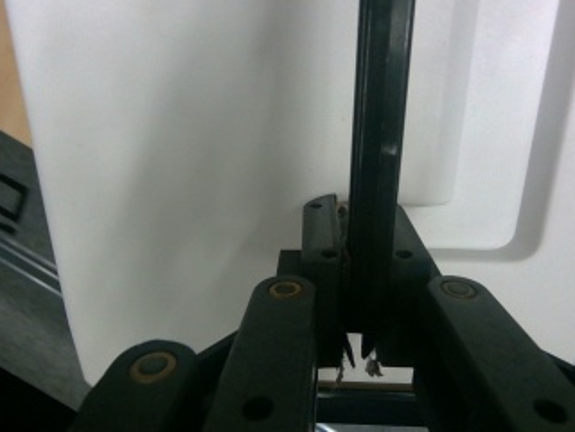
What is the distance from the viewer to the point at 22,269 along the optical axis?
41.96 inches

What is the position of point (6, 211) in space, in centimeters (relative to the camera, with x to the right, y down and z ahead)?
(-71.1, -1.1, 103.0)

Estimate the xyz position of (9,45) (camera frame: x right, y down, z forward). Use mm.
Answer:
(-212, -130, 312)

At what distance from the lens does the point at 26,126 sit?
1.068 feet

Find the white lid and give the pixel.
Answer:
[202,135]

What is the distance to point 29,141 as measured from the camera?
0.33 meters

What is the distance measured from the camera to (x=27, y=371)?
1139 mm

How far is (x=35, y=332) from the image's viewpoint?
1109 millimetres

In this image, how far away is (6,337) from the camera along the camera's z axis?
3.676 ft

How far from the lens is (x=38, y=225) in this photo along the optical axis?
1.03 meters

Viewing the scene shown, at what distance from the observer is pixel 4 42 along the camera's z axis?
311mm
